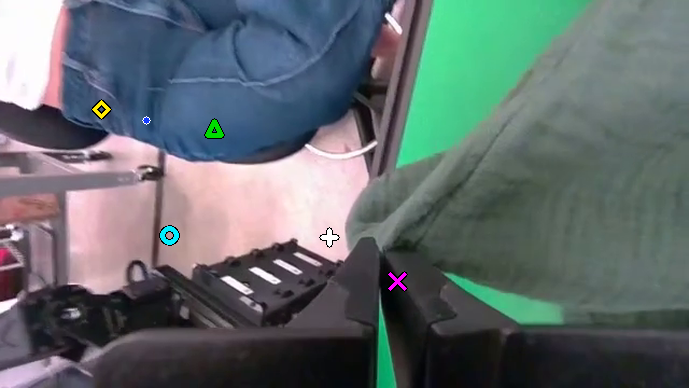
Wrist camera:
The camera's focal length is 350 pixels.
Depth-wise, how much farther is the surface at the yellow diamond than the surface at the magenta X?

Looks like 48.3 cm.

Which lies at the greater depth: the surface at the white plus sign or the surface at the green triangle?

The surface at the white plus sign.

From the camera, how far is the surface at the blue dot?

I'd estimate 57.6 cm.

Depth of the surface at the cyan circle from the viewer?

200.0 cm, roughly.

